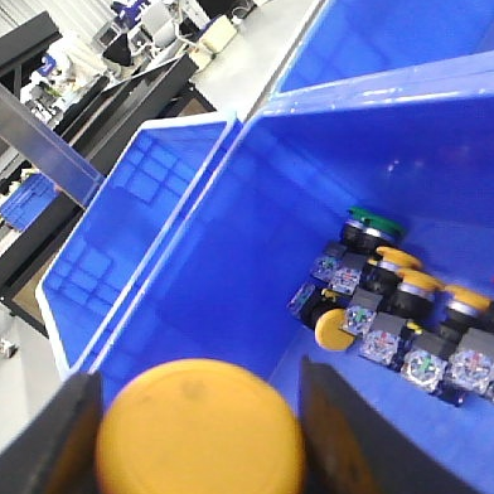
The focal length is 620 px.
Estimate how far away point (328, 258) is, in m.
0.582
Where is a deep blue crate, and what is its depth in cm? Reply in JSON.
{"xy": [155, 184], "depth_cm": 102.1}
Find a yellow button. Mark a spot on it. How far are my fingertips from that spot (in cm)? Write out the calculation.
Where the fingertips would meet: pixel (204, 415), depth ≈ 11.7 cm
Yellow button: pixel (199, 458), depth ≈ 10.0 cm
Forward = object depth - fingertip depth = 10.0 - 11.7 = -1.7 cm
Right of the fingertips ≈ -0.1 cm
Down from the fingertips ≈ 0.2 cm
Straight-line distance = √(forward² + right² + down²) = √((-1.7)² + (-0.1)² + 0.2²) = 1.7 cm
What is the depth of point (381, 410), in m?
0.477
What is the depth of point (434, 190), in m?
0.470
